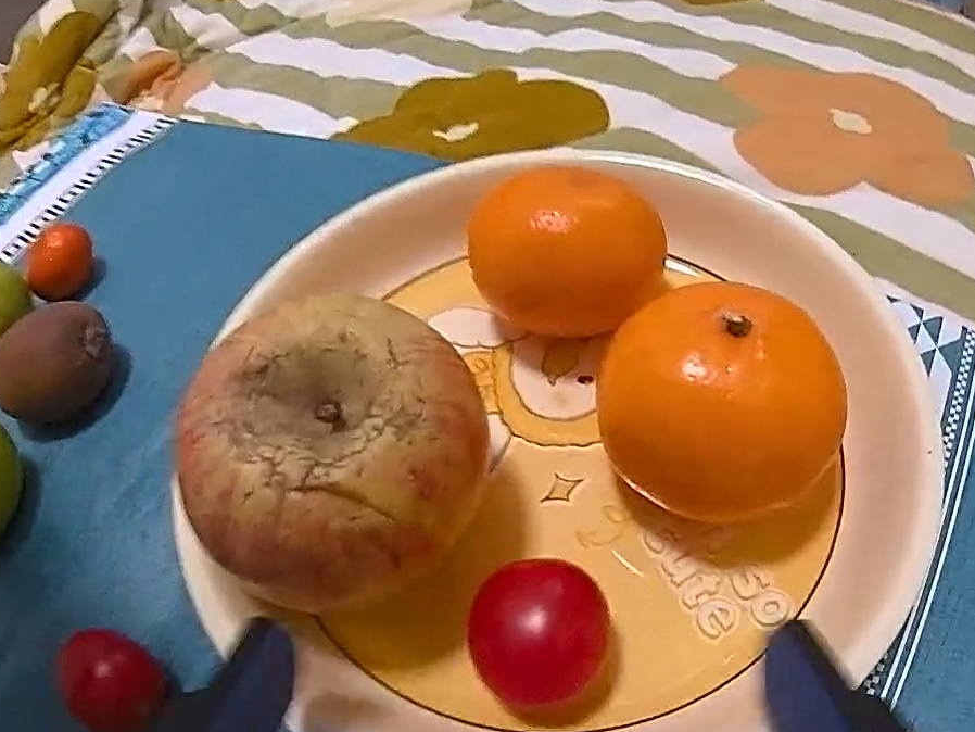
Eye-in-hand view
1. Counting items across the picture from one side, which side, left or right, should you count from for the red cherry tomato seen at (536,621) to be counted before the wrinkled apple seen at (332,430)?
Right.
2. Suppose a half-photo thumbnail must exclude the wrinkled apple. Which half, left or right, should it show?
Right.
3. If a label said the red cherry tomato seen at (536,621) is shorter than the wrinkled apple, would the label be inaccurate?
No.
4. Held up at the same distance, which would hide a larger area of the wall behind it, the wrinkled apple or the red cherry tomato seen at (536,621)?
The wrinkled apple.
